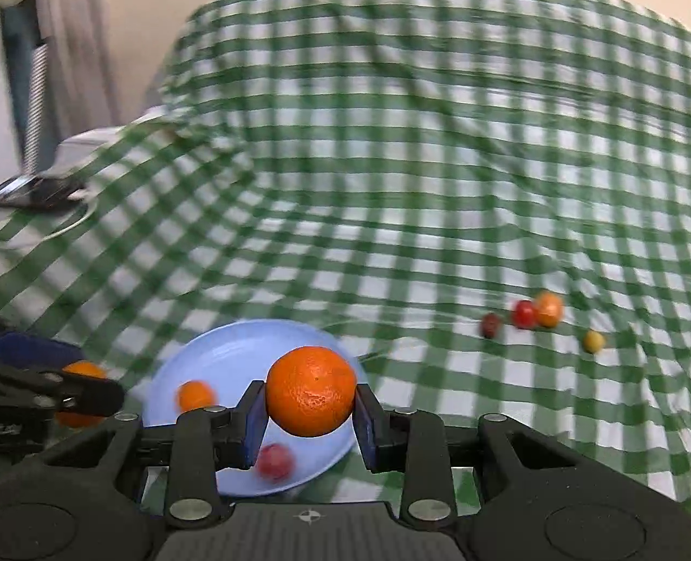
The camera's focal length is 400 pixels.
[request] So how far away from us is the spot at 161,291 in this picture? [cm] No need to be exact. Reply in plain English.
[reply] Approximately 48 centimeters.
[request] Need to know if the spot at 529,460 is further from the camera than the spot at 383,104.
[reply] no
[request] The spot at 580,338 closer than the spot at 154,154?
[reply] yes
